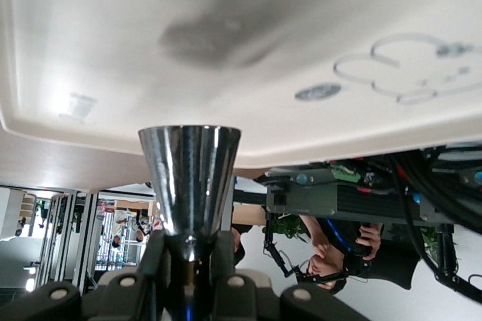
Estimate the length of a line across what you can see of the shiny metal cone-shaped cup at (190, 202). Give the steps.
Real span ≈ 4.6 cm
Opposite edges: (190, 126), (190, 261)
Span in pixels = 261 − 126 = 135 px
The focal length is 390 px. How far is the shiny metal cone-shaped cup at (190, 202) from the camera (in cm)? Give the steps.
Depth = focal length × real span / span in pixels = 390 × 4.6 / 135 = 13.3 cm
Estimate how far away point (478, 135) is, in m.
0.191
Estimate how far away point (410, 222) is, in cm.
31.6
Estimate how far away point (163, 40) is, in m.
0.145
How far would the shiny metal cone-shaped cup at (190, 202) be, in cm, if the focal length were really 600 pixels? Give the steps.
Depth = focal length × real span / span in pixels = 600 × 4.6 / 135 = 20.4 cm
